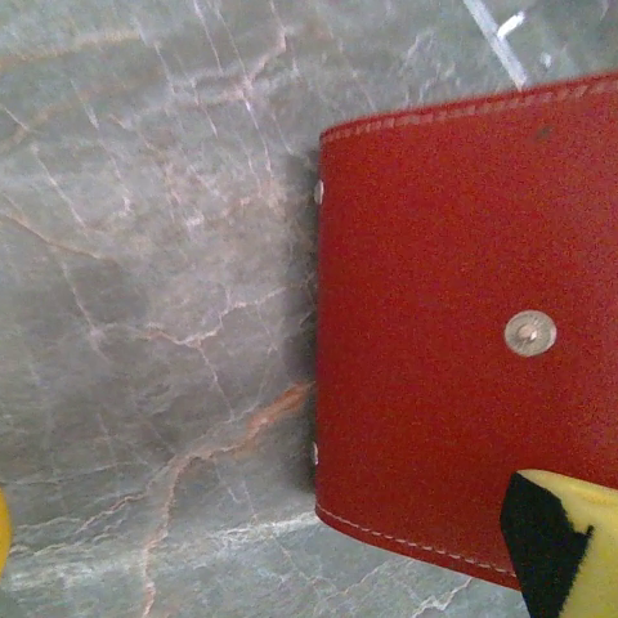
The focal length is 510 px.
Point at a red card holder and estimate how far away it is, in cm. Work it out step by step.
Position in the image: (483, 211)
Opposite edges: (489, 579), (493, 97)
Size in pixels = √((493 − 489)² + (579 − 97)²) = 482 px
Physical size ≈ 10.3 cm
Distance from the camera = focal length × physical size ÷ size in pixels = 510 × 10.3 ÷ 482 = 10.9 cm
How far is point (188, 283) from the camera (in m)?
0.137
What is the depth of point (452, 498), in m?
0.111
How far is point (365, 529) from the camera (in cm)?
12.5
